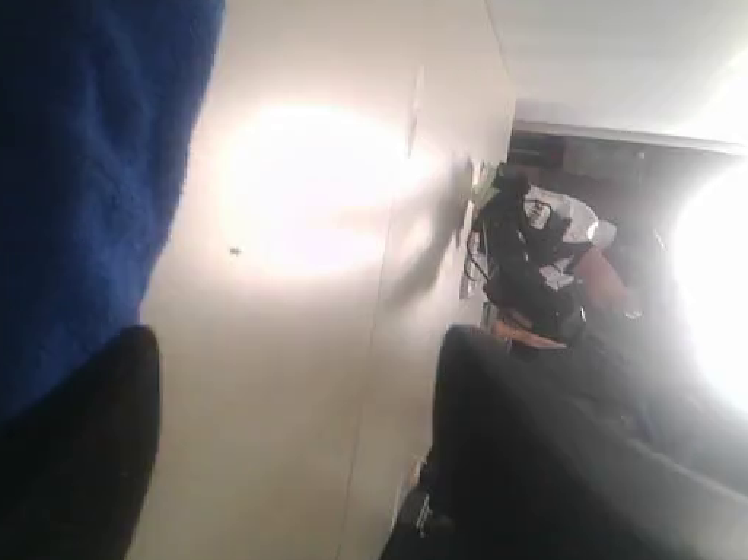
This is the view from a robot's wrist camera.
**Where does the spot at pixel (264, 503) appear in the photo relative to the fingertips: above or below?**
Below

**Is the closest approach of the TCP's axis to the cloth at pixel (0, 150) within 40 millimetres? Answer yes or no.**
No

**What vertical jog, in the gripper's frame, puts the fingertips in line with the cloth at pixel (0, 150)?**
Up: 34 millimetres

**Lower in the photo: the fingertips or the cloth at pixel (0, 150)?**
The fingertips

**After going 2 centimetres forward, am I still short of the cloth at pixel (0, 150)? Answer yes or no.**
Yes

